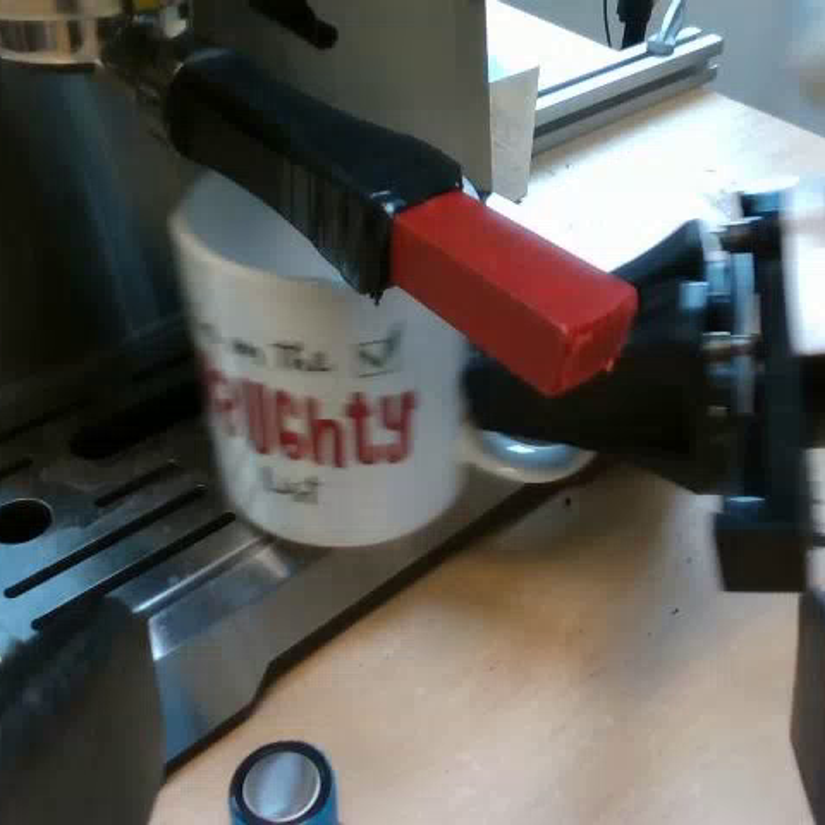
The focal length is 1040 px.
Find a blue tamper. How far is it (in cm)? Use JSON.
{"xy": [284, 788], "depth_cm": 24.5}
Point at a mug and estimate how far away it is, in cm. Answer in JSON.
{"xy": [330, 413], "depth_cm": 27.9}
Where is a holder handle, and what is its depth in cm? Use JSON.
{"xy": [305, 165], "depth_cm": 20.8}
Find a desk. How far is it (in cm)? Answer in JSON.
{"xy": [580, 688], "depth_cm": 35.3}
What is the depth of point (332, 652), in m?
0.36
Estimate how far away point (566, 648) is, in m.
0.37
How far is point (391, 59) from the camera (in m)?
0.42
